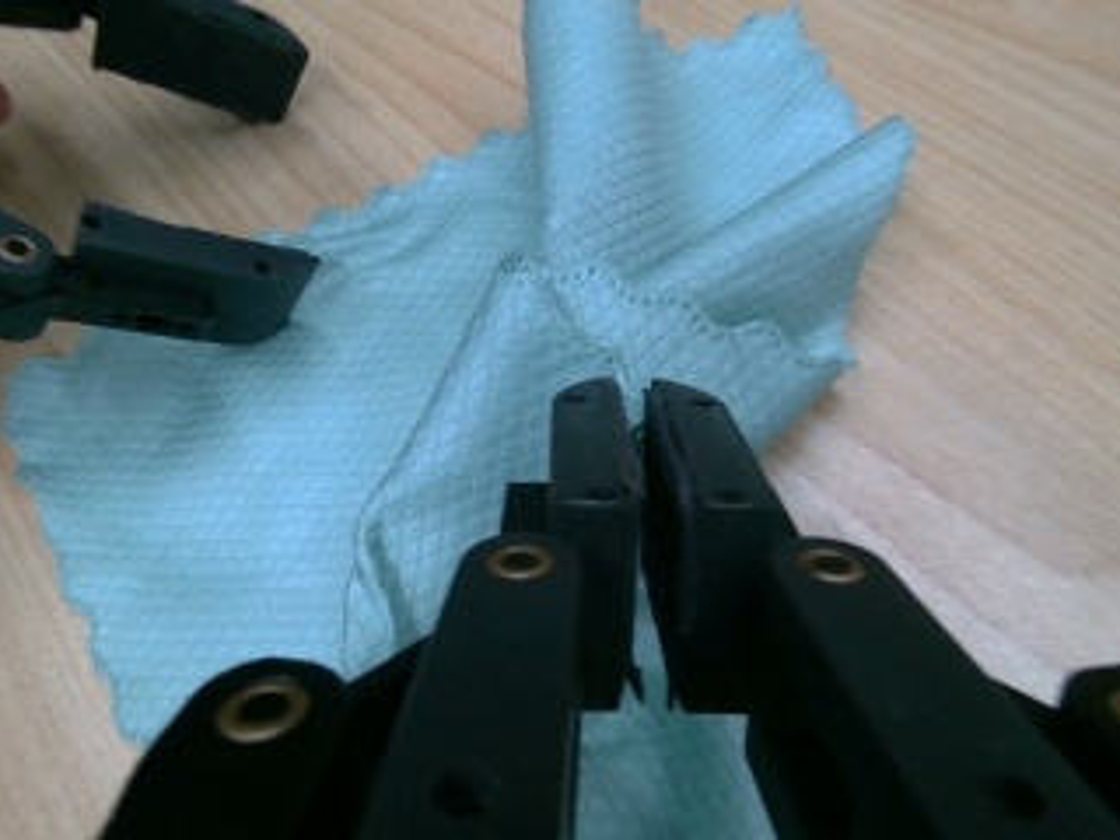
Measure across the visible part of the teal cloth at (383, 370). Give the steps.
Real span: about 18.6 cm
Endpoints: (57, 552), (852, 109)
Apparent span = sqrt((852 - 57)^2 + (552 - 109)^2) = 910 px
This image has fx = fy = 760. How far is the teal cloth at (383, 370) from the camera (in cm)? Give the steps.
Depth = focal length * real span / apparent span = 760 * 18.6 / 910 = 15.5 cm
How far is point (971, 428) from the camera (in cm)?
13.7
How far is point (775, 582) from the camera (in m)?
0.067
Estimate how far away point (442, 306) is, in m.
0.158
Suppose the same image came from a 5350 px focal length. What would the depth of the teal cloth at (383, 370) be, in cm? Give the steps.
Depth = focal length * real span / apparent span = 5350 * 18.6 / 910 = 109.4 cm
